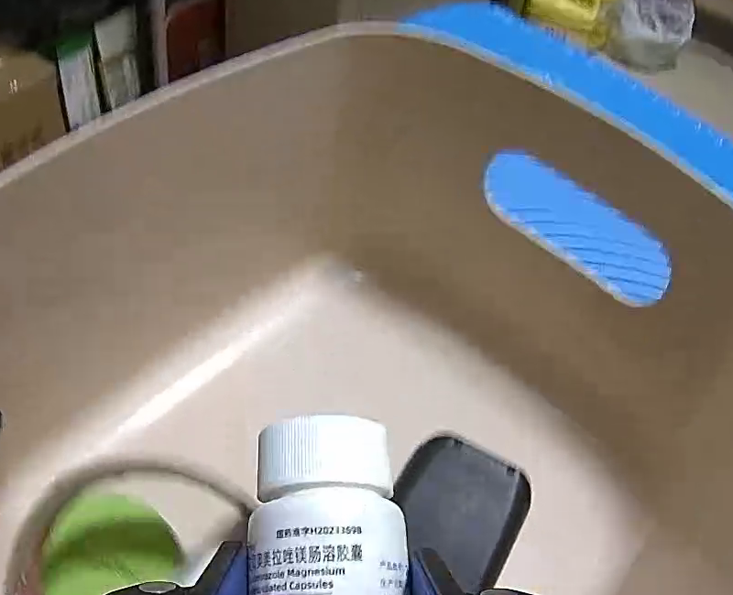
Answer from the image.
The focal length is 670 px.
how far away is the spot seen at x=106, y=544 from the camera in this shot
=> Approx. 19.9 centimeters.
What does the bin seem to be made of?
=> It seems to be made of plastic.
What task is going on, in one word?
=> Picking
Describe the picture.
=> A white capsule bottle is at the gripper's jaws over a beige bin that also holds a black object and a round green item.
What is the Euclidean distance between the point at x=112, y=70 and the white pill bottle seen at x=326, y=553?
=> Approx. 107.7 centimeters.
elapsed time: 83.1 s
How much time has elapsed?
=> 83.1 seconds
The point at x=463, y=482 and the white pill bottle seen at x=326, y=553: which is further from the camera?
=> The point at x=463, y=482.
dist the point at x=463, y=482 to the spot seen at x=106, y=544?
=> Approx. 12.7 centimeters.
